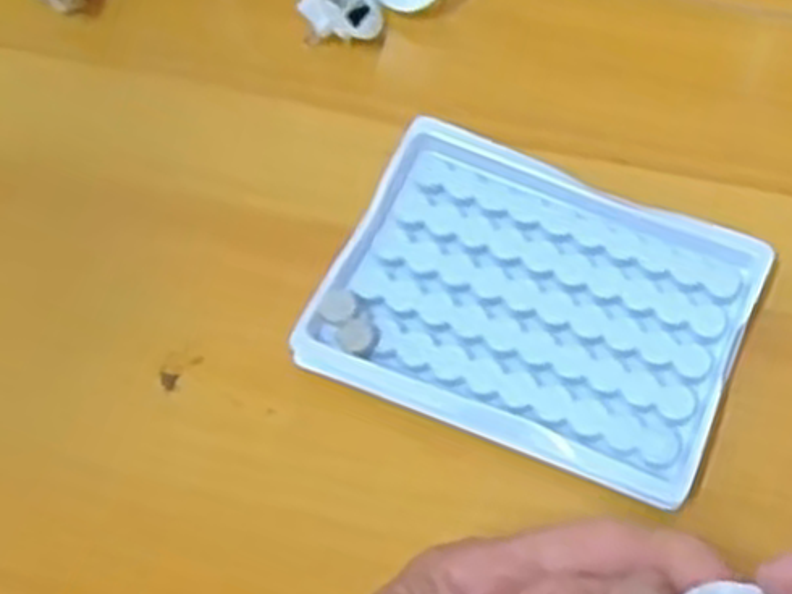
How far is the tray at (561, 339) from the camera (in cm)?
38.4
